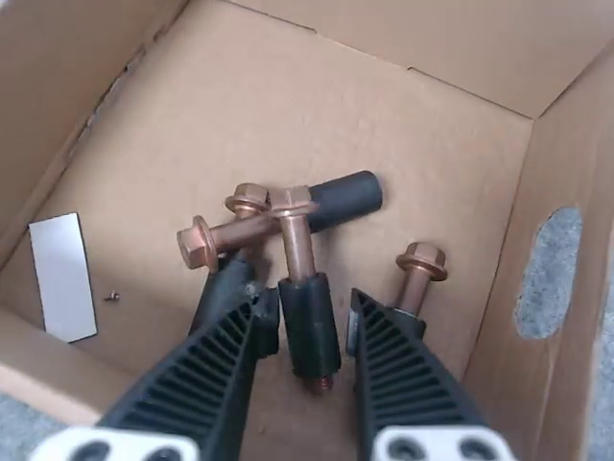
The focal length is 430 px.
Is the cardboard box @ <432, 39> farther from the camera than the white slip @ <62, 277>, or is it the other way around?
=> cardboard box
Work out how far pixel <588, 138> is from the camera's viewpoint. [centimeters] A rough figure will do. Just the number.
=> 16
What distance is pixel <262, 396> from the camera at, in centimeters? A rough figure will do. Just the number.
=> 16
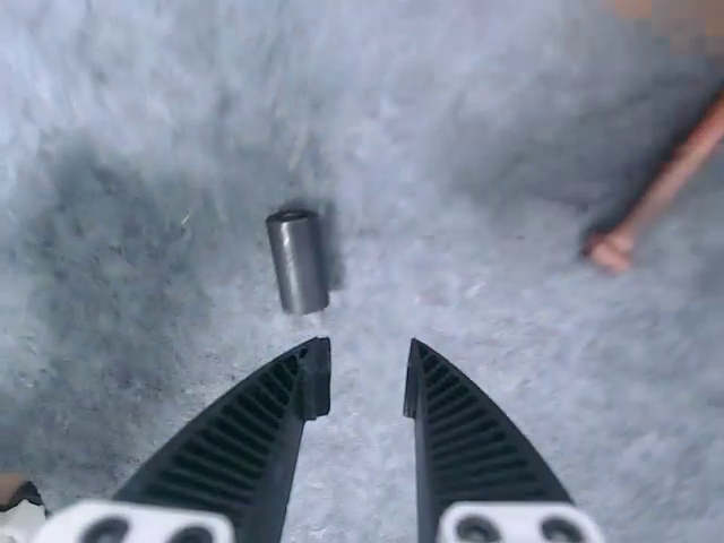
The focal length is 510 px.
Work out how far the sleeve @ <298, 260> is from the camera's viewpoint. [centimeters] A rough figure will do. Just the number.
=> 17
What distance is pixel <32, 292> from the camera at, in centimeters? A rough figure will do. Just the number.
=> 20
